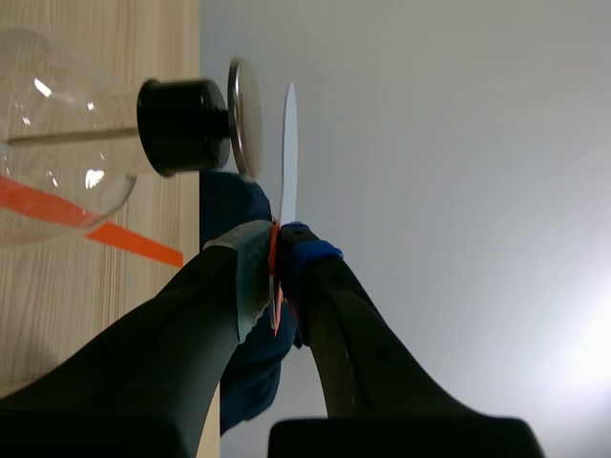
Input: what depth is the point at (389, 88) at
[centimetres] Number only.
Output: 91.2
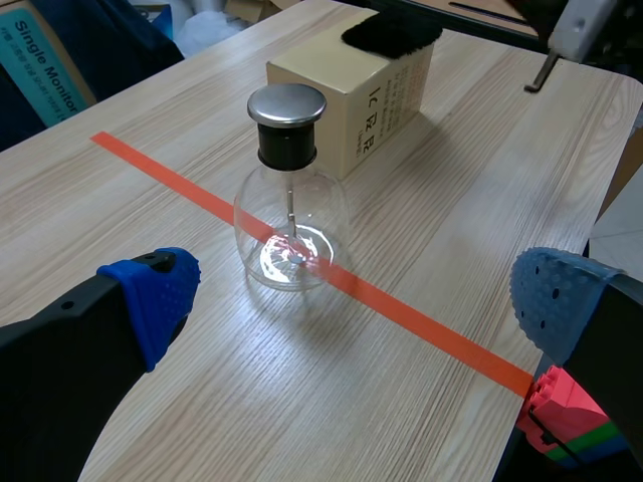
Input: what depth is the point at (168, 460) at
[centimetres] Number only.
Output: 25.5
